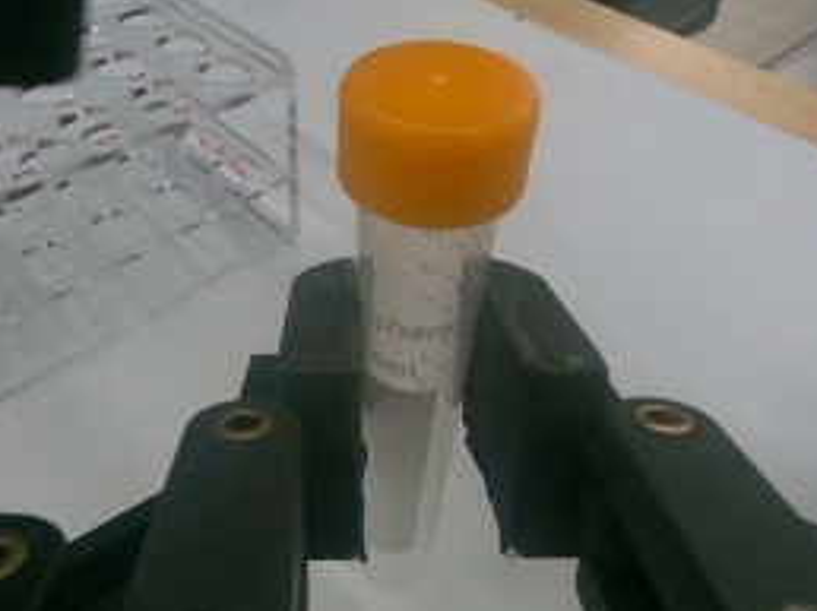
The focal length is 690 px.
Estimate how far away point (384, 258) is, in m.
0.072
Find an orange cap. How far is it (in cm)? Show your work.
Position in the image: (441, 102)
Opposite edges: (340, 134), (533, 134)
Size in the image = 533 - 340 = 193 px
Actual size ~ 1.7 cm
Distance = focal length * actual size / size in the image = 690 * 1.7 / 193 = 6.1 cm
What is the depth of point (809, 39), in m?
2.007
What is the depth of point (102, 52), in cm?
22.4
